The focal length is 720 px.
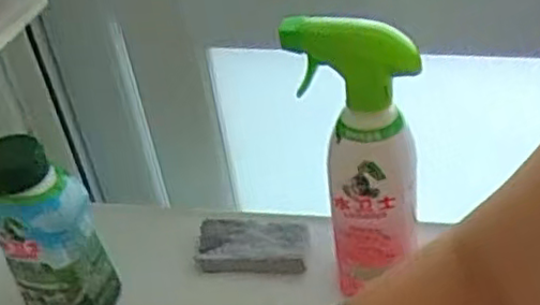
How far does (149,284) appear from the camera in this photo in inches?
23.93

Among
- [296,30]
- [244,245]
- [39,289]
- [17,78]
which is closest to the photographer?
[296,30]

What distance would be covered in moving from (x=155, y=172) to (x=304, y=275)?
0.286 metres

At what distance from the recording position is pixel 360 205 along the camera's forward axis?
0.517 metres

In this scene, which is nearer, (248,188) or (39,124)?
(248,188)

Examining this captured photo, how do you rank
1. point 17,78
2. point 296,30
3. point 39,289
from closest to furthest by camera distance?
1. point 296,30
2. point 39,289
3. point 17,78

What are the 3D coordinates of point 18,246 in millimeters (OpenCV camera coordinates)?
(-180, 69, 548)

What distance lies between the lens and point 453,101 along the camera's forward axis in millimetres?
618

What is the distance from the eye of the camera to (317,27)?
477 millimetres

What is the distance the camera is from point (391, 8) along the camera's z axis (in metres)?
0.604

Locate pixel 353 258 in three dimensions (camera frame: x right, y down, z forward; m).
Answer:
(0.064, 0.082, 0.555)

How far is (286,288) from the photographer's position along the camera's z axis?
59.8 cm

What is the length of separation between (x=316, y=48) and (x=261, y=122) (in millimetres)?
153

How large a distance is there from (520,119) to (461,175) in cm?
7.2

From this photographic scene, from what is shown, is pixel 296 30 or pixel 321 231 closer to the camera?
pixel 296 30

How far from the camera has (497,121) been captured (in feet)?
2.032

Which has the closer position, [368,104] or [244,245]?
[368,104]

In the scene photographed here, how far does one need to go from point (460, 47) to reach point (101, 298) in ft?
1.173

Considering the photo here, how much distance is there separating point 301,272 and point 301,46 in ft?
0.692

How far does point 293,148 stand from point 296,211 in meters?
0.068

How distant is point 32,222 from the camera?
53.1 centimetres

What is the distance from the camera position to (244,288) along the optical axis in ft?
1.984

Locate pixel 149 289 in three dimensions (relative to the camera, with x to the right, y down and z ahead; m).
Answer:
(-0.098, 0.112, 0.606)
